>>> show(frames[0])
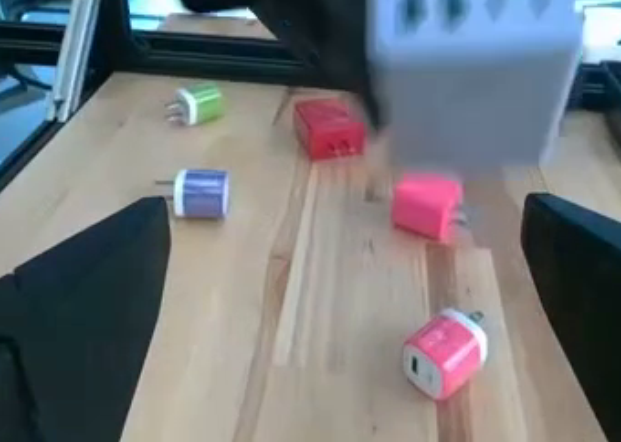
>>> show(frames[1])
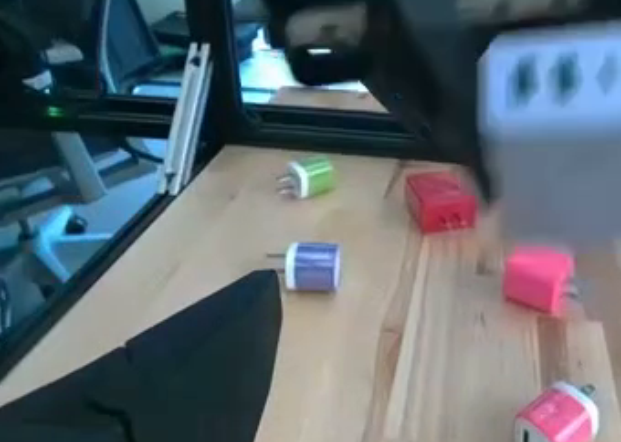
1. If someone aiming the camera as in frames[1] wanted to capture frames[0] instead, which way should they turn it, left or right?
right
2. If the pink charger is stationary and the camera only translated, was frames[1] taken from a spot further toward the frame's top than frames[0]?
yes
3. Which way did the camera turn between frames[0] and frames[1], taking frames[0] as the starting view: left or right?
left
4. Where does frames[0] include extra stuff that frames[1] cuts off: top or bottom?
bottom
